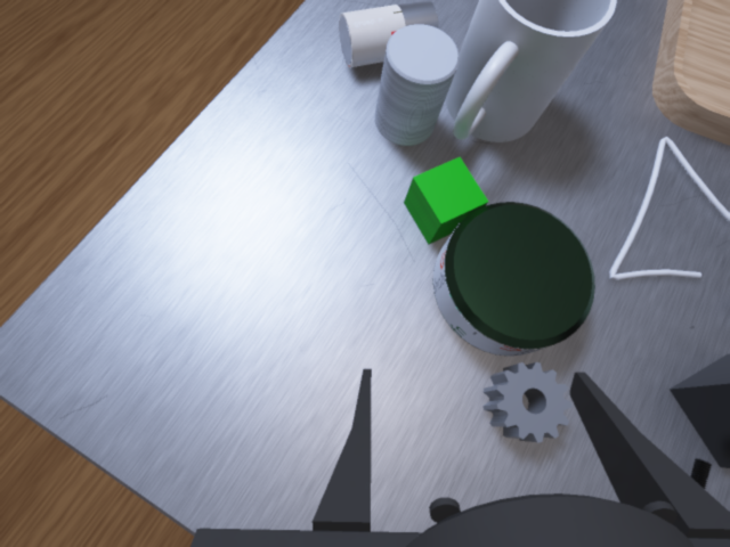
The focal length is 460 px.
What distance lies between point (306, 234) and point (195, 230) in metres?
0.066

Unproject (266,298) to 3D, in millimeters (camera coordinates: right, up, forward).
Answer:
(-57, -14, 264)

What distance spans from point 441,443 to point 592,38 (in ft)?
0.748

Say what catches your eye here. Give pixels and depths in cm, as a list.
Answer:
- battery (378, 27): 29.4 cm
- gear (537, 398): 24.8 cm
- can (513, 279): 24.4 cm
- mug (529, 65): 24.6 cm
- cube (443, 198): 25.8 cm
- cylinder (414, 83): 24.8 cm

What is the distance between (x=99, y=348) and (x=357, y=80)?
23.4 centimetres

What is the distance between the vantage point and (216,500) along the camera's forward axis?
0.230m

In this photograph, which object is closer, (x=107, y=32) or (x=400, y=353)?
(x=400, y=353)

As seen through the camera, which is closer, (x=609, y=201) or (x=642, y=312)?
(x=642, y=312)

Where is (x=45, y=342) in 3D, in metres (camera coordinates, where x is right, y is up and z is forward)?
(-0.172, -0.037, 0.245)

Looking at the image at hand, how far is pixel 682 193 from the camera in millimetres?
313

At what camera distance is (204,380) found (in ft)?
0.810

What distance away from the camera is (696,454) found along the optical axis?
0.259 metres

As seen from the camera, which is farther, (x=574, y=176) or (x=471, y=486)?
(x=574, y=176)

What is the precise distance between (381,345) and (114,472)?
15.1 cm

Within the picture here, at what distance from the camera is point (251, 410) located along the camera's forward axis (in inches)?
9.62

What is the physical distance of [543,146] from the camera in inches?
12.39

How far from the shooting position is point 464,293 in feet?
0.784

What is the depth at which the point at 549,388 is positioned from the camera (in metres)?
0.241
